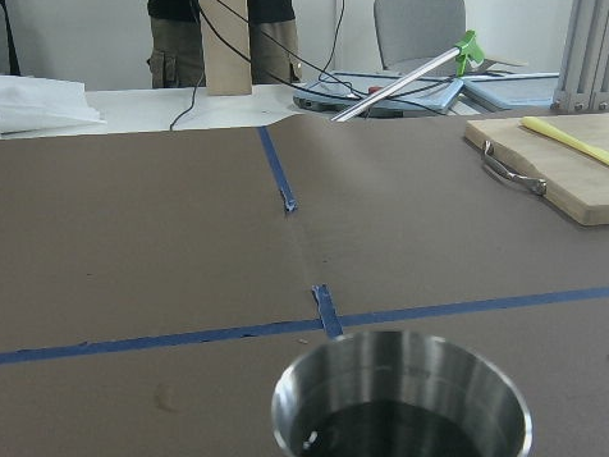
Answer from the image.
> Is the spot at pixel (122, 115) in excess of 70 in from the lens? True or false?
false
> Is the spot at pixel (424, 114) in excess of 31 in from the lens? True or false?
true
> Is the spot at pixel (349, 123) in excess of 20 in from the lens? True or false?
true
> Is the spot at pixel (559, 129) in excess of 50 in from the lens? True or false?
false
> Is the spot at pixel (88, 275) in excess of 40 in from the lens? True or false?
false
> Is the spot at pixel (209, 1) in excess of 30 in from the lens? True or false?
true
